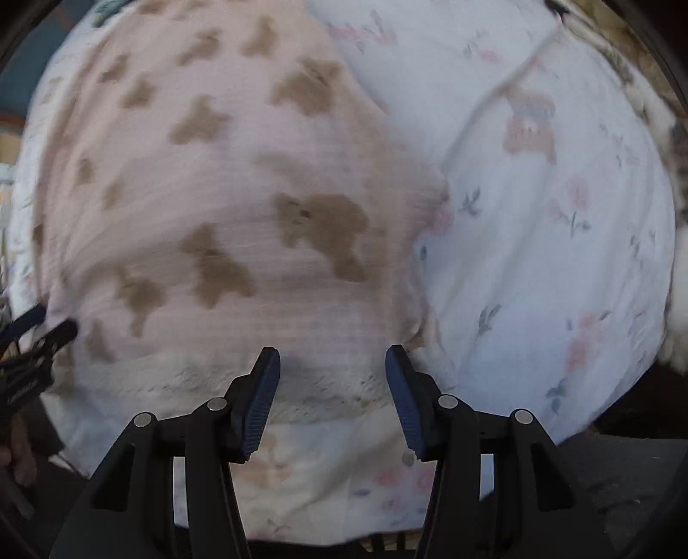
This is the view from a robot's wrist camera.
Operator: Kindly provide the distance between point (155, 266) and the floral sheet at (538, 241).
Robot: 214 mm.
Operator: What's the straight distance from point (262, 456) over to point (374, 336)?
Robot: 94 mm.
Operator: Camera-to-point (183, 321) range?
Robot: 124 mm.
Operator: Give me the depth of the floral sheet at (538, 241).
Robot: 116 mm.
Operator: Check whether the distance from the camera to point (209, 309) is below 90 mm. (yes/no)
Robot: No.
